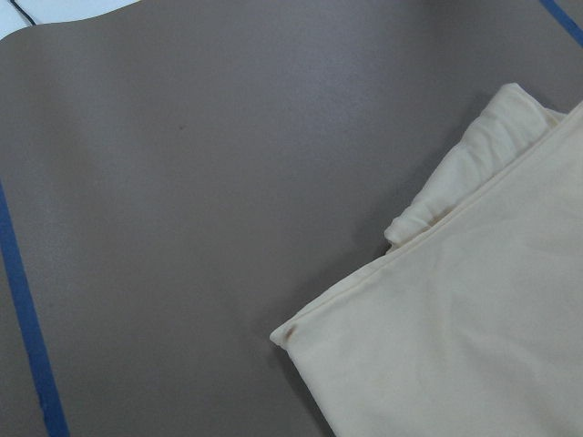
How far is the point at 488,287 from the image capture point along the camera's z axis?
23.5 cm

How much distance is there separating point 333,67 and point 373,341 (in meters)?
0.182

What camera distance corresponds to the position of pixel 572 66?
0.288 m

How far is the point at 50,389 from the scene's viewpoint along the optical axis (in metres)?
0.222

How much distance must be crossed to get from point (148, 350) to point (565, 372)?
0.220 m

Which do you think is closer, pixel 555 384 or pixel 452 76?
pixel 555 384

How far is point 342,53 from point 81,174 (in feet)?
0.627

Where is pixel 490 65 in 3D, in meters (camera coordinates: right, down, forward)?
(0.136, -0.107, 0.289)

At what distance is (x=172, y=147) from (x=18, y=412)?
0.554ft

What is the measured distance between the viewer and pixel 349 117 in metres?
0.276

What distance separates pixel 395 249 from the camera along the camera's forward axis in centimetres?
24.5

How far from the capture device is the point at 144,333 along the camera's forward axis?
0.231 meters

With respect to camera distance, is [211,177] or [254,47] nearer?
[211,177]

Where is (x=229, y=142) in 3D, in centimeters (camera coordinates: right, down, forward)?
(-4.0, -5.0, 27.2)

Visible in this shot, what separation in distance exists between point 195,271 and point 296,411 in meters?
0.093

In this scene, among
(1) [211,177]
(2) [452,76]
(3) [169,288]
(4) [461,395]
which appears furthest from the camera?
(2) [452,76]

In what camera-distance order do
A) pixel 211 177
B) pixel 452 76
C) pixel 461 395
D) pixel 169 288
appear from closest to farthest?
pixel 461 395 < pixel 169 288 < pixel 211 177 < pixel 452 76

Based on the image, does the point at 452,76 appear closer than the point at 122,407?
No

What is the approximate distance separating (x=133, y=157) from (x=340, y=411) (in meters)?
0.194

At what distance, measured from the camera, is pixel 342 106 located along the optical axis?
0.917ft

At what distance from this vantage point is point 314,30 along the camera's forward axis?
30.2cm

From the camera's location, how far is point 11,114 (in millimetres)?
282

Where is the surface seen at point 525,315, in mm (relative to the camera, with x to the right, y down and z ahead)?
(127, 51, 230)
